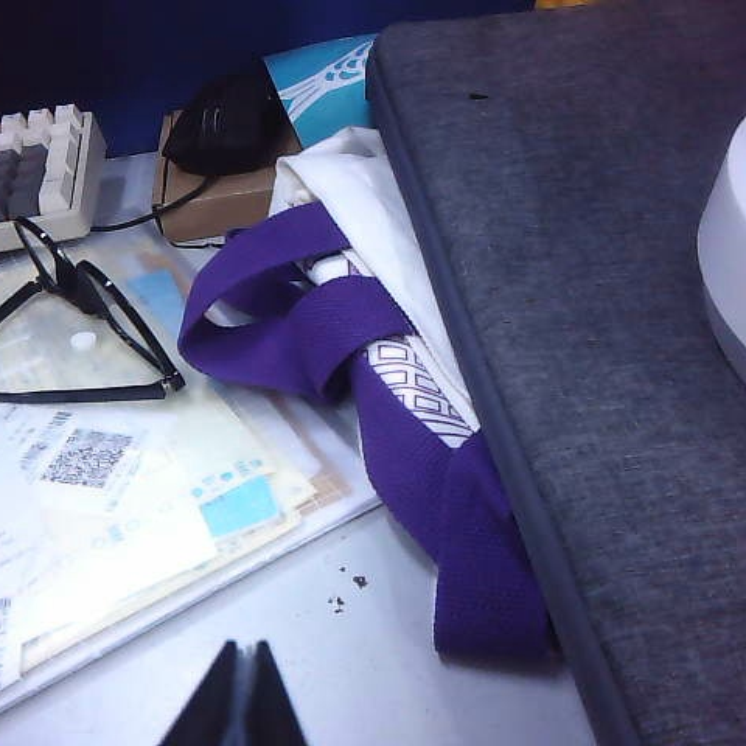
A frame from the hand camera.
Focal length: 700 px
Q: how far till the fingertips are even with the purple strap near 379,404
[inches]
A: 6.0 in
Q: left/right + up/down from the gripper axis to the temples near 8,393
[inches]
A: left by 5.3 in; down by 3.9 in
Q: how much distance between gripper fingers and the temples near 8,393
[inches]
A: 10.5 in
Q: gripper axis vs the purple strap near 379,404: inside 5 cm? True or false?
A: false
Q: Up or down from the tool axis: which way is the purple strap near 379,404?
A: down
